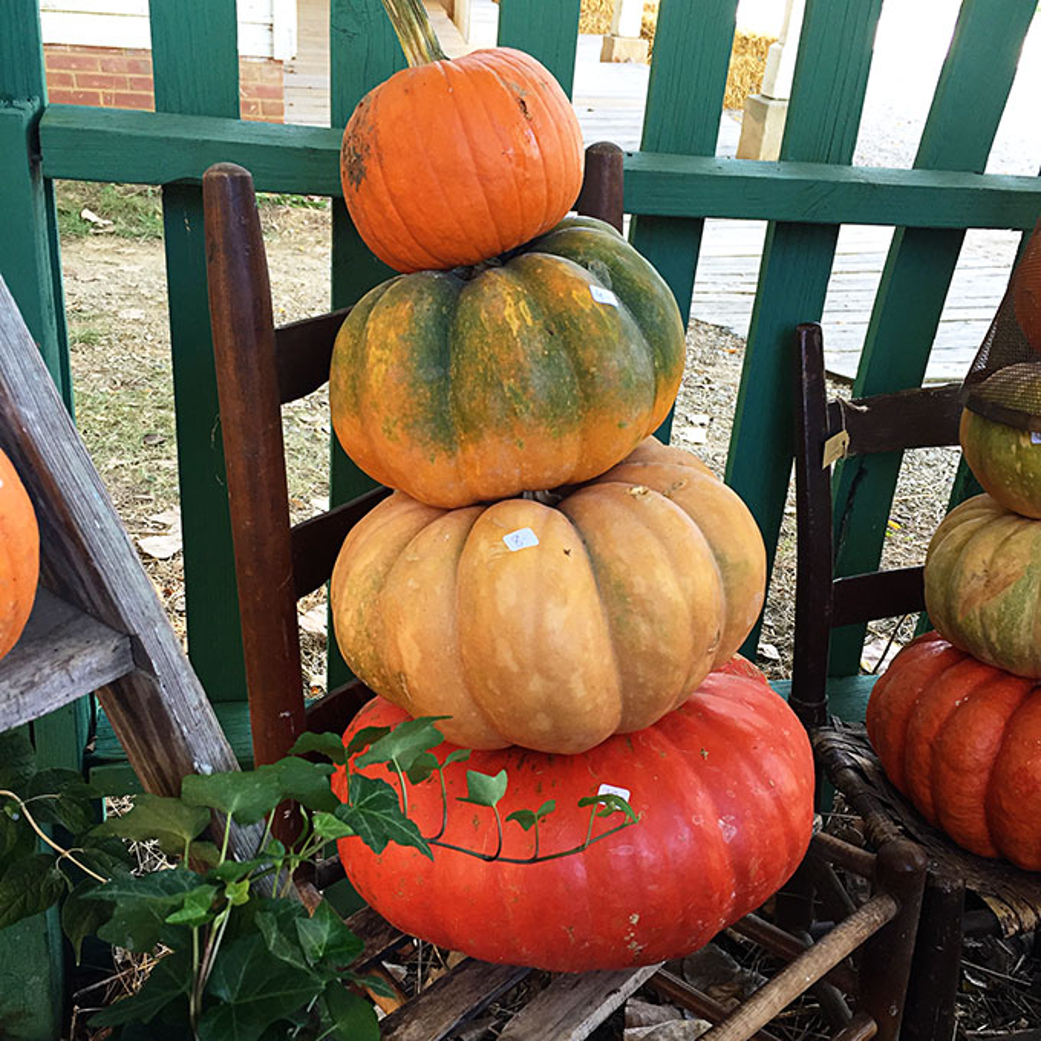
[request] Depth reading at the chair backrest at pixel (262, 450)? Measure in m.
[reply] Maybe 1.42 meters.
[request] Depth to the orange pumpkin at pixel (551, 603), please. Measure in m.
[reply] Maybe 1.27 meters.
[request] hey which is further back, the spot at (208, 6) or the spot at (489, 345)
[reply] My answer is the spot at (208, 6).
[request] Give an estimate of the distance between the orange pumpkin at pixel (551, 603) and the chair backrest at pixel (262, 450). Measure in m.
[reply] approx 0.31 meters
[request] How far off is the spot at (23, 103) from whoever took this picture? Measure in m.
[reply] Roughly 1.52 meters.
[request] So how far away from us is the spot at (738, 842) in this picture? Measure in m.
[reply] Looks like 1.36 meters.
